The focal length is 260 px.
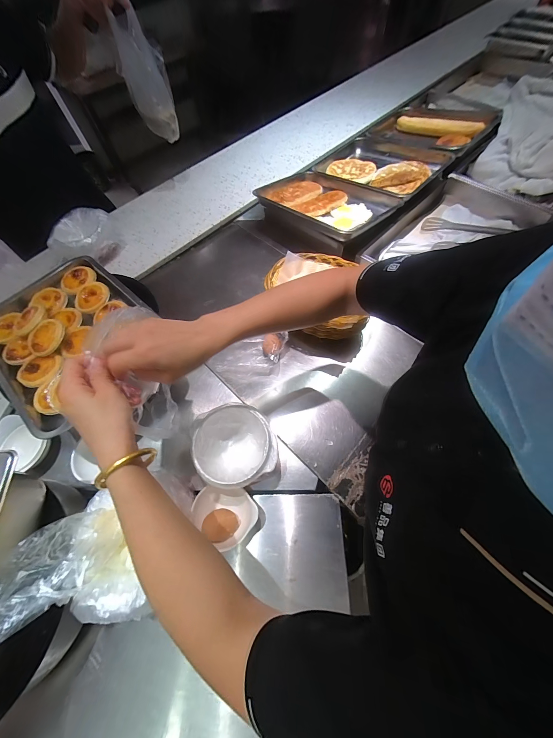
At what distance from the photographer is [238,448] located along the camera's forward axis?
489 millimetres

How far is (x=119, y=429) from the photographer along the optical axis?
0.28 meters

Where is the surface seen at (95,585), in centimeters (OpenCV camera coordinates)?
(-23.5, 28.1, 34.1)

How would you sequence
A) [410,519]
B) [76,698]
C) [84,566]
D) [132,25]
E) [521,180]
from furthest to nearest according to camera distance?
[521,180] > [132,25] > [76,698] > [84,566] > [410,519]

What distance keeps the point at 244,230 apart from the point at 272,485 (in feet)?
2.41

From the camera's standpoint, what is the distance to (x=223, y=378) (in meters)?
0.58

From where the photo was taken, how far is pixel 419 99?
106.5 cm

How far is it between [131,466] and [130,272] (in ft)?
2.10

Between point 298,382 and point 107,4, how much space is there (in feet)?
2.99

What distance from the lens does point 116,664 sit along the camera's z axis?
0.40m

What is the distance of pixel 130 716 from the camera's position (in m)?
0.37

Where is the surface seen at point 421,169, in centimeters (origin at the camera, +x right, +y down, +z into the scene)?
(44.0, -60.4, 79.5)

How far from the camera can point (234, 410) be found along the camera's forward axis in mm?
466

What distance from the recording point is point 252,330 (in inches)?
13.72

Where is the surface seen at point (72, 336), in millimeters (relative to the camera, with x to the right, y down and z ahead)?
(-383, -61, 491)

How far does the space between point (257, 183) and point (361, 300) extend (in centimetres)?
77.0

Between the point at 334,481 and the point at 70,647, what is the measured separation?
483mm

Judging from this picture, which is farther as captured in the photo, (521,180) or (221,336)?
(521,180)

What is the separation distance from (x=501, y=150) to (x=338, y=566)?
1.26 m

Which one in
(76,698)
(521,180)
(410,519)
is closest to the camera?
(410,519)

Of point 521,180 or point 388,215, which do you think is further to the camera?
point 521,180

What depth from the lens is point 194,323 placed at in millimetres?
336

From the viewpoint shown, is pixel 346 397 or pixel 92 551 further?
pixel 346 397
